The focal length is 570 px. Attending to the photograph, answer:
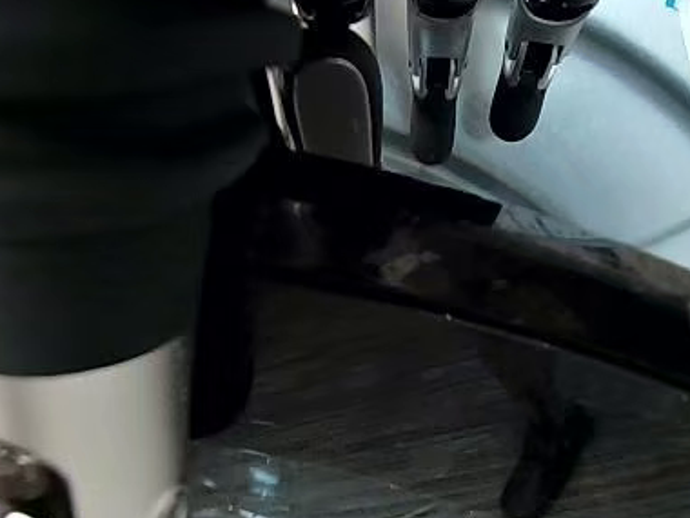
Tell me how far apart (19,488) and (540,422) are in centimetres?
9.7

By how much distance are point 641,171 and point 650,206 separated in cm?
1.3

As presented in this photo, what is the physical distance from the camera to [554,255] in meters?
0.083

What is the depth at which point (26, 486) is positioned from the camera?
0.070 meters

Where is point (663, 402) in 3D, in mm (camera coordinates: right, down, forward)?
(58, 26, 98)

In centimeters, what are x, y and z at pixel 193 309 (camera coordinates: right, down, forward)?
(-1.8, 0.6, 7.1)

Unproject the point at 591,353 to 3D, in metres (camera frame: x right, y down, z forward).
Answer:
(0.036, 0.014, 0.080)

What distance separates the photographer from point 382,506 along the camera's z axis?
6.27 inches

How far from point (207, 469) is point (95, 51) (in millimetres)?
118

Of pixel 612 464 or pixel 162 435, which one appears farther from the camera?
pixel 612 464

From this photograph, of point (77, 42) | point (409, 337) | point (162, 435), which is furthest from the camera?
point (409, 337)

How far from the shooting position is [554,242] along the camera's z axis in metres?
0.085

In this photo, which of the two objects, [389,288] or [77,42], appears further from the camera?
[389,288]

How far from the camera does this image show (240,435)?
13.2cm

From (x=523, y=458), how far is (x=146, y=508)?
0.293ft

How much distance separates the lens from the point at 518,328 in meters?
0.082

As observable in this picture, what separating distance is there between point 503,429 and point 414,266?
6.3cm

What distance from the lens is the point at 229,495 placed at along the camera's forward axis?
156 millimetres

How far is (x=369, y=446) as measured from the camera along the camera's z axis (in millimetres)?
140

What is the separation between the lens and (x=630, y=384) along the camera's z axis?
0.098 metres

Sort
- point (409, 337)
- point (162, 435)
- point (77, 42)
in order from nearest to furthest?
point (77, 42) → point (162, 435) → point (409, 337)

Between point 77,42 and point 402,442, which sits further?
point 402,442

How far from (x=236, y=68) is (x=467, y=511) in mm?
134
